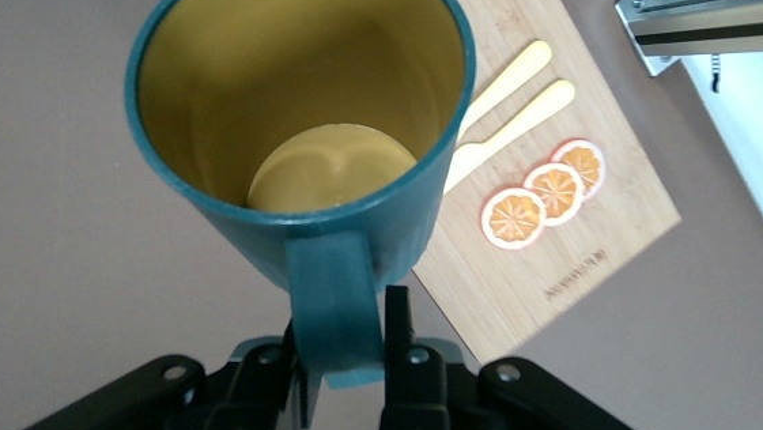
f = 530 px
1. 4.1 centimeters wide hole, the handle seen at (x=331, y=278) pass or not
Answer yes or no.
Yes
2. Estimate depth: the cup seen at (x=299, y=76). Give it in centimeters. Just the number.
18.0
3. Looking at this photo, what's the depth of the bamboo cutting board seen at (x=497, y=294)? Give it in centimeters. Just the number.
47.8
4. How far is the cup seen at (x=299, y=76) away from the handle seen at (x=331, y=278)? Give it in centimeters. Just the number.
8.9
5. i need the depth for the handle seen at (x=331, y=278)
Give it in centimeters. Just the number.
10.8
